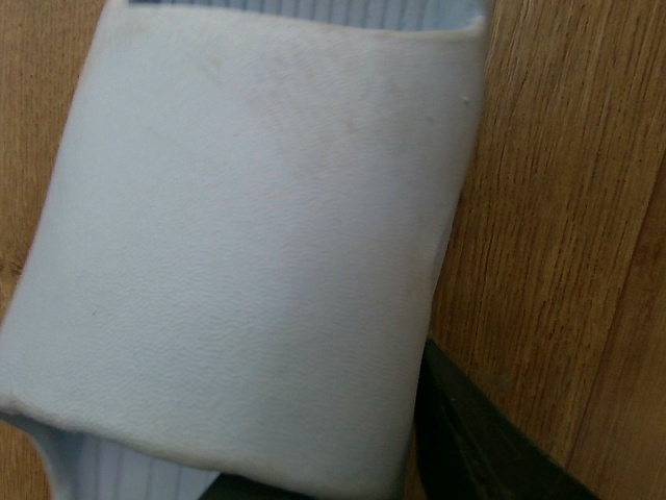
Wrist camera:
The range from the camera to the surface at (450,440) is 6.7 cm.
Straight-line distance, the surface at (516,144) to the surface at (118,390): 10.6 cm.
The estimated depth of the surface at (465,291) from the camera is 11.6 cm.
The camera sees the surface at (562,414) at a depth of 11.7 cm.
